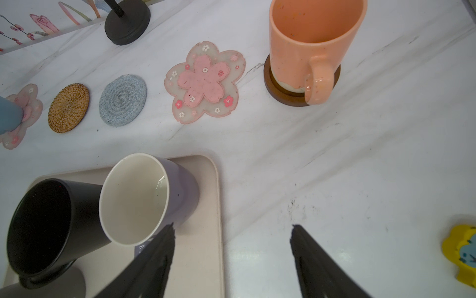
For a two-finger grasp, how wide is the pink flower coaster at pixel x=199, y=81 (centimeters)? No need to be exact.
15cm

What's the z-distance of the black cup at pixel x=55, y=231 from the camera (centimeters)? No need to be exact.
21cm

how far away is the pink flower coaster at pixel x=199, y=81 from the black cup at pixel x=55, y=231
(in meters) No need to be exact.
0.28m

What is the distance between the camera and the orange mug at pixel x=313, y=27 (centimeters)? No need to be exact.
22cm

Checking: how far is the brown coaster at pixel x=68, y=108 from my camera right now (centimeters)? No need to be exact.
36cm

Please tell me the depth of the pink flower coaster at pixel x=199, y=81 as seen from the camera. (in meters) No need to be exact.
0.30m

